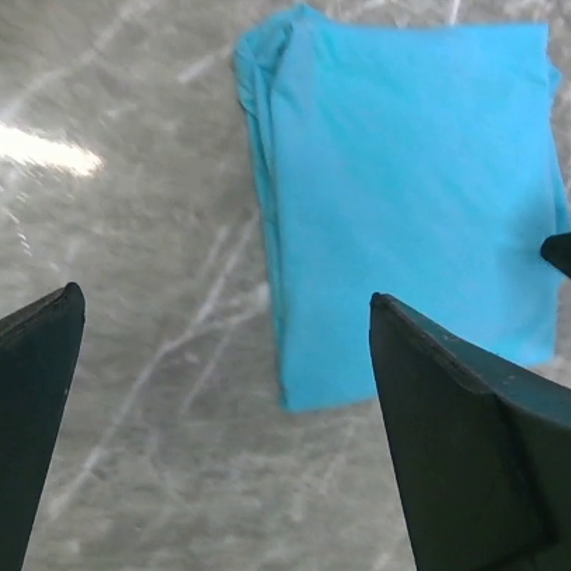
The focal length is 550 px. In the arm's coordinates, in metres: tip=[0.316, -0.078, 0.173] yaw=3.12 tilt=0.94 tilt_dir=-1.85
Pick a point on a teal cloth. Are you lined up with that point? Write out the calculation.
Teal cloth: pixel (408, 178)
Going straight down, the gripper lands at: (140, 273)
Error right in the image ≈ 0.161 m
Error up in the image ≈ 0.058 m
Image right, in the arm's axes = (cos(yaw), sin(yaw)) = (cos(3.12), sin(3.12)) = (-1.000, 0.022)
Image up, in the arm's axes = (-sin(yaw), cos(yaw)) = (-0.022, -1.000)
Move = error right × image right + error up × image up = 0.161 × (-1.000, 0.022) + 0.058 × (-0.022, -1.000) = (-0.162, -0.054) m
Target = tip + move = (0.316, -0.078) + (-0.162, -0.054) = (0.154, -0.132) m
Distance to move = √((-0.162)² + (-0.054)²) = 0.171 m
Lined up (within 0.02 m)? 0.171 ≥ 0.02, so no
